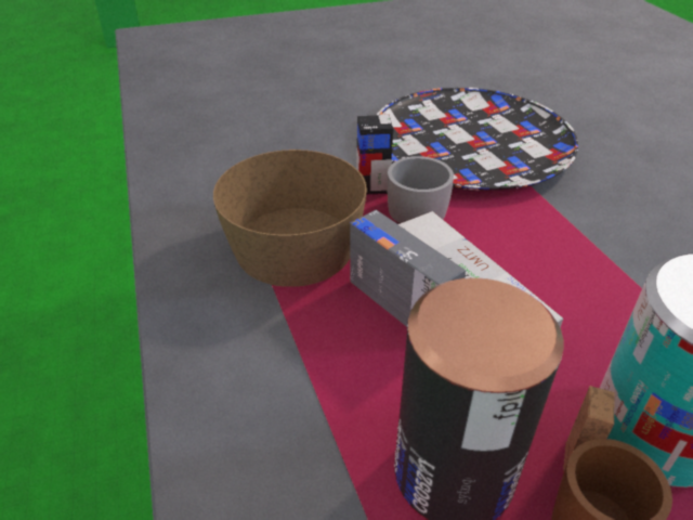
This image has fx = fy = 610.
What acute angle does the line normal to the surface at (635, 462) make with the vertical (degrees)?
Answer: 87 deg
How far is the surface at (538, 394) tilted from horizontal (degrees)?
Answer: 89 deg
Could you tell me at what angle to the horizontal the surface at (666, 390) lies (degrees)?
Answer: 90 deg
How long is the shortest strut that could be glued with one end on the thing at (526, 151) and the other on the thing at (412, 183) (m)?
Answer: 0.004 m
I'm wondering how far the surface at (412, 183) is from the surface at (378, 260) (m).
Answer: 0.146 m
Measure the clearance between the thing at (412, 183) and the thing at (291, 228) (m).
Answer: 0.033 m
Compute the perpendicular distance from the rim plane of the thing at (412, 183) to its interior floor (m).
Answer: 0.031 m
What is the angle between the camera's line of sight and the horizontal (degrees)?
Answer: 40 deg
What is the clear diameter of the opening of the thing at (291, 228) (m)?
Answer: 0.112 m
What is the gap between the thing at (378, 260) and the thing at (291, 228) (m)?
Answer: 0.004 m
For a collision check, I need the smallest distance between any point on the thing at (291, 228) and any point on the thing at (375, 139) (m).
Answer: 0.034 m
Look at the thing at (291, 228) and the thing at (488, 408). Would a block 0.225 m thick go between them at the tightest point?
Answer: nope
